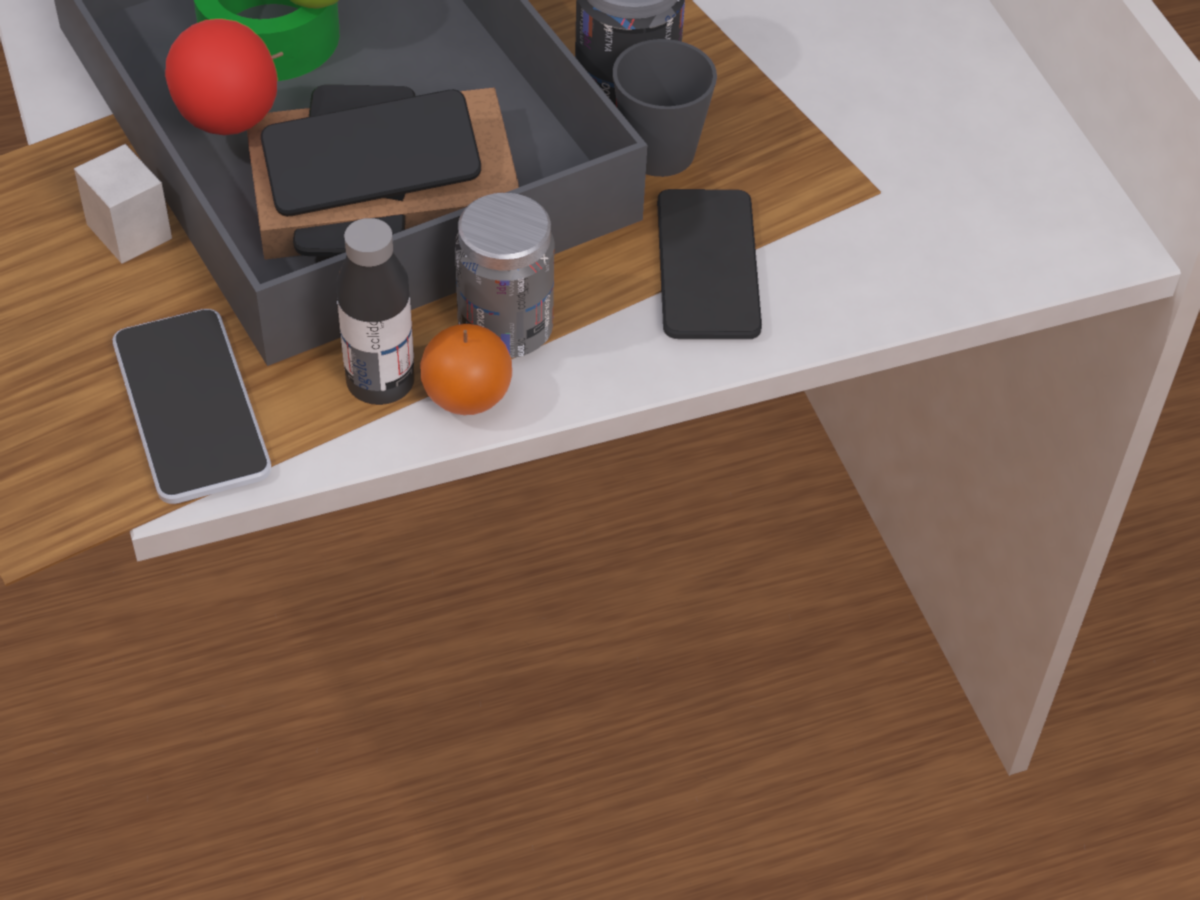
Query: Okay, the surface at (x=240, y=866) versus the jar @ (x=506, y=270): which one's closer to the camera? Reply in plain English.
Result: The nearer to the camera, of the surface at (x=240, y=866) and the jar @ (x=506, y=270), is the jar @ (x=506, y=270).
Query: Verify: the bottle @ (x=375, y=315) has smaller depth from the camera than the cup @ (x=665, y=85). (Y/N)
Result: Y.
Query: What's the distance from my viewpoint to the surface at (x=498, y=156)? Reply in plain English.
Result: From where the picture was taken, the surface at (x=498, y=156) is about 1.53 m away.
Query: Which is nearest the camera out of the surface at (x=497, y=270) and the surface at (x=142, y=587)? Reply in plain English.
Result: Of the surface at (x=497, y=270) and the surface at (x=142, y=587), the one in front from the camera's view is the surface at (x=497, y=270).
